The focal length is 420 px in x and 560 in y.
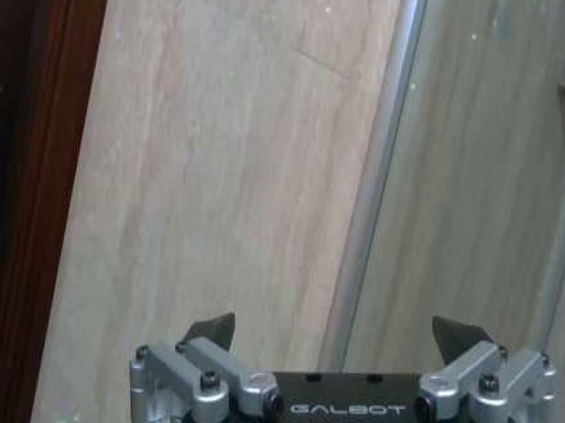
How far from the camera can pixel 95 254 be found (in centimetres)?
58.3

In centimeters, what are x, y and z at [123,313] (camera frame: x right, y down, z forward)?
(-22.3, 10.8, 61.6)

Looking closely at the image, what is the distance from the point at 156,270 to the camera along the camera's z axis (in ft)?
2.06

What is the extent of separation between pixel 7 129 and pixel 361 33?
1.794ft

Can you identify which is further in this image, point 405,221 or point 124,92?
point 405,221

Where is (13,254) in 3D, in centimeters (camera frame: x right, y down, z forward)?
(-32.5, 3.9, 53.4)

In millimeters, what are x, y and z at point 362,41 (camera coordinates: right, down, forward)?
(144, -229, 732)

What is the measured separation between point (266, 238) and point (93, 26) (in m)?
0.34

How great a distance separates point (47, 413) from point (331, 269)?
0.47 meters

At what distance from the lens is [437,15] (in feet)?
2.35

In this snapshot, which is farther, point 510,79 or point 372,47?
point 372,47

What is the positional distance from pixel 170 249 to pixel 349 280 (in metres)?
0.33

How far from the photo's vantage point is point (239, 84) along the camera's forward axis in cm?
63.7

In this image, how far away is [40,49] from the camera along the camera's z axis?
518 millimetres

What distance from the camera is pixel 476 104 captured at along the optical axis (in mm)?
633

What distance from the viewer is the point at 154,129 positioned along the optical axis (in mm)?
589

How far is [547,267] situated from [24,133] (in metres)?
0.67

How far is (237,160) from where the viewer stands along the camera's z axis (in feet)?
2.15

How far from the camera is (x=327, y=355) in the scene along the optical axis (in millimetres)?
798

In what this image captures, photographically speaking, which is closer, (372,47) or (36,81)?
(36,81)

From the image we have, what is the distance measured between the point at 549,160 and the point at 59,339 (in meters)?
0.68
